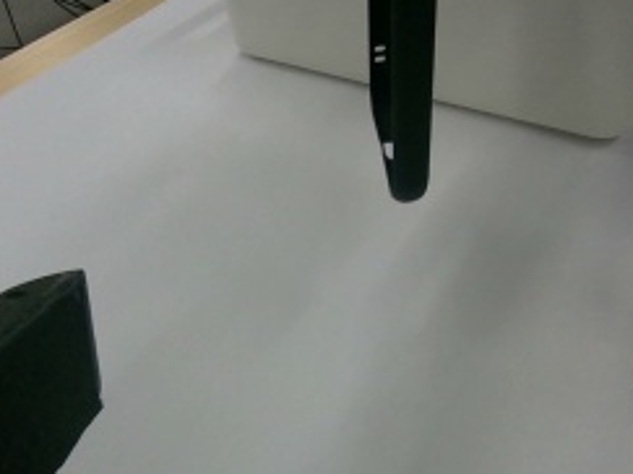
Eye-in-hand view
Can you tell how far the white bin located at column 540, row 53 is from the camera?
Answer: 286 mm
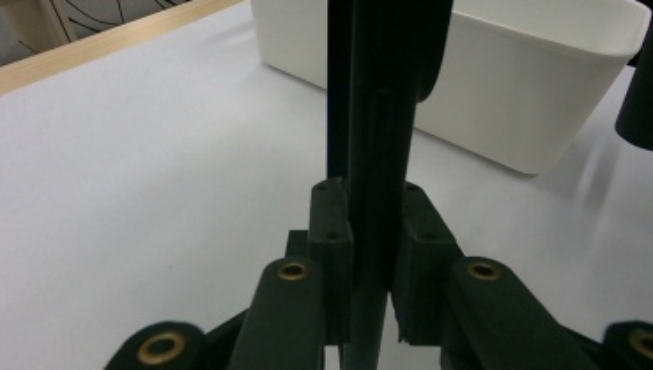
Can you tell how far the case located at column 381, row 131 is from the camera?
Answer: 73 mm
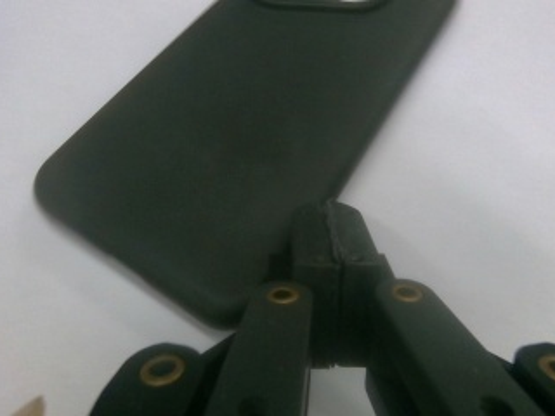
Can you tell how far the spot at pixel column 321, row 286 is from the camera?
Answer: 75 mm
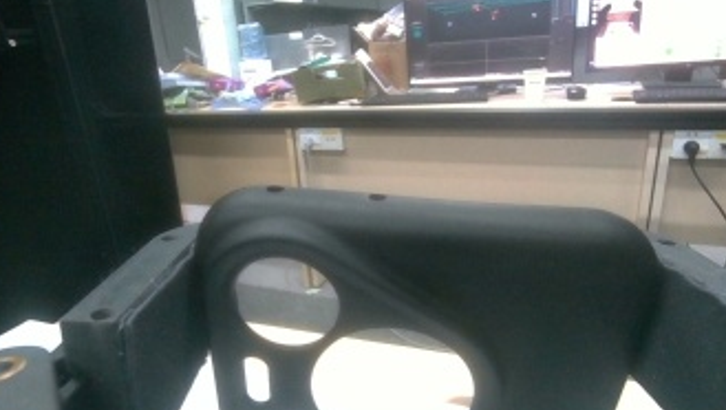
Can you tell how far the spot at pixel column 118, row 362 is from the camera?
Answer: 68 mm
